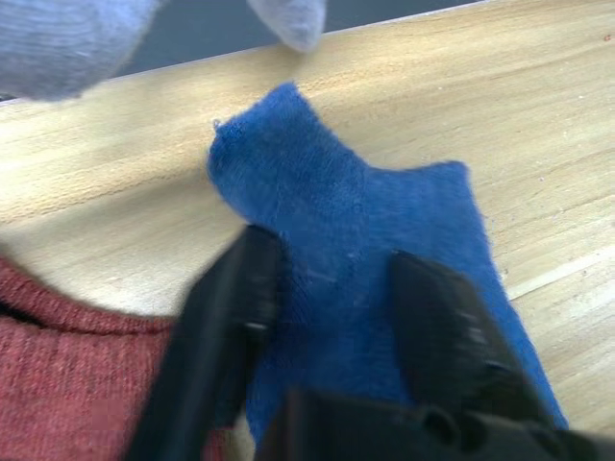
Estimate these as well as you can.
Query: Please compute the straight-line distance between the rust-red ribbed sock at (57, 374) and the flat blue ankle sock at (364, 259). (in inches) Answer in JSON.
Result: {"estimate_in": 3.2}
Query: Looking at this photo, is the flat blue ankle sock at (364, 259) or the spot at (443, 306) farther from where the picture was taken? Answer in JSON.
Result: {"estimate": "flat blue ankle sock at (364, 259)"}
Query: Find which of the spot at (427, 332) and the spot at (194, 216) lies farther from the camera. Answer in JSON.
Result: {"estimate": "spot at (194, 216)"}
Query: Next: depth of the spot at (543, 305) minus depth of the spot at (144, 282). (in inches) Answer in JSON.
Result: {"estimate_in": 0.9}
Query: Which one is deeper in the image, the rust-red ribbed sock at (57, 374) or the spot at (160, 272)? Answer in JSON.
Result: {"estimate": "spot at (160, 272)"}
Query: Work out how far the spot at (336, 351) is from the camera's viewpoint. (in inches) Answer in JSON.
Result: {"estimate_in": 3.7}
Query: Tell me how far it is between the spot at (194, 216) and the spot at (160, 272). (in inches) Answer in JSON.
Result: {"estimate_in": 0.8}
